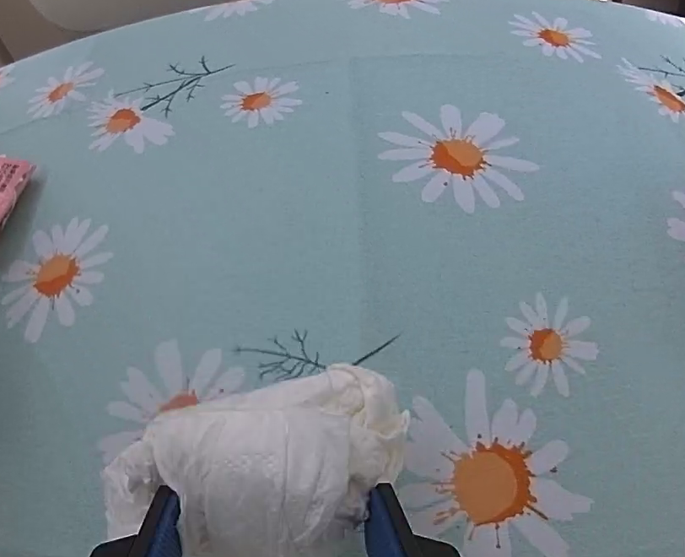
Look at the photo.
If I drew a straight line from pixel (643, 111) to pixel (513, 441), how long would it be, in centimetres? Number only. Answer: 19.7
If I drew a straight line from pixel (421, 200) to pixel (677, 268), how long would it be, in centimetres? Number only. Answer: 11.4
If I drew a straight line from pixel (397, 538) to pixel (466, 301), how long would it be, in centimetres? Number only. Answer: 10.6
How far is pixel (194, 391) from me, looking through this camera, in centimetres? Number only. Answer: 17.3
